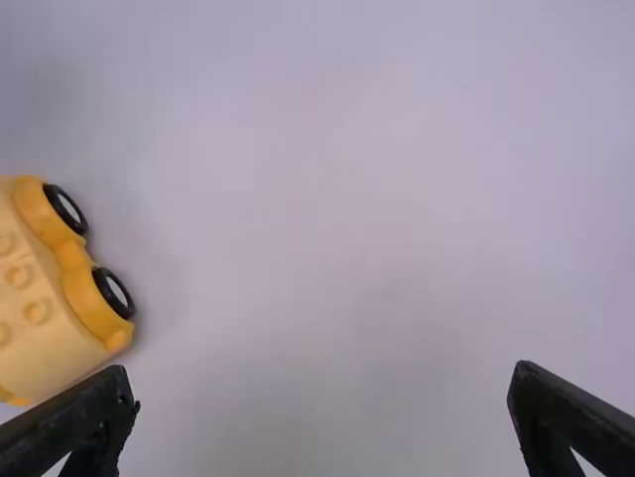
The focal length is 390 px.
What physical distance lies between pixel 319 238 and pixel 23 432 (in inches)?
6.01

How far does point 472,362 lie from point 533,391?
11.6 cm

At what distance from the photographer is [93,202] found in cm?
19.9

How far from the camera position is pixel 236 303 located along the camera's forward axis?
0.191 metres

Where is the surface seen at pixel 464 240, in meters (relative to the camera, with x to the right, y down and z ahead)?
(0.079, -0.001, 0.210)

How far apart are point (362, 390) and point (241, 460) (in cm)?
6.3

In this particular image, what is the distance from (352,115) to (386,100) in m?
0.024

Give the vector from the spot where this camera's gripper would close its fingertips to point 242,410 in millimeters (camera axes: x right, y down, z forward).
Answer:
(-36, 42, 83)

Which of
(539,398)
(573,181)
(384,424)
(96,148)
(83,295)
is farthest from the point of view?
(573,181)

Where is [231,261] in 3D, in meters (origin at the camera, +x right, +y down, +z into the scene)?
(-0.044, 0.009, 0.196)

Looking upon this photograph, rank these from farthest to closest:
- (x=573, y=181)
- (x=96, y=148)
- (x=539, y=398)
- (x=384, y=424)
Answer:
(x=573, y=181) > (x=96, y=148) > (x=384, y=424) > (x=539, y=398)

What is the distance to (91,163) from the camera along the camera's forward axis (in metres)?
0.204

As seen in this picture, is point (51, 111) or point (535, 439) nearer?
point (535, 439)

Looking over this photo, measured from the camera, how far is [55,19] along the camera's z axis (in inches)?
8.90

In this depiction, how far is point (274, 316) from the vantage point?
191mm

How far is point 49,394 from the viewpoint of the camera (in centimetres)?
15.5

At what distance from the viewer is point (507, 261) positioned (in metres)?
0.209

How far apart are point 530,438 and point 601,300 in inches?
6.41

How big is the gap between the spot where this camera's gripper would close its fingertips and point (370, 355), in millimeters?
100

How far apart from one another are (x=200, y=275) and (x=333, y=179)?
0.086m

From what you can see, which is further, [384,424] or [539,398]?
[384,424]

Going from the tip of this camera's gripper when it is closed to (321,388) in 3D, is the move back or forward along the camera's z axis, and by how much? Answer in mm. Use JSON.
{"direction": "forward", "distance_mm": 89}

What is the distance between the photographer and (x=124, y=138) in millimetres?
210

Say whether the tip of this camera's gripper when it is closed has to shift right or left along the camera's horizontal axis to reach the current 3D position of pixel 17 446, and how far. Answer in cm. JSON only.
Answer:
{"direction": "left", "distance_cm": 4.8}

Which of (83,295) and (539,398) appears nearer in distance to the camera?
(539,398)

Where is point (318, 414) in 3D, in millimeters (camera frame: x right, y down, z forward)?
(0, 80, 180)

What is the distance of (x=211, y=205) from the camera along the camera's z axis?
0.668 ft
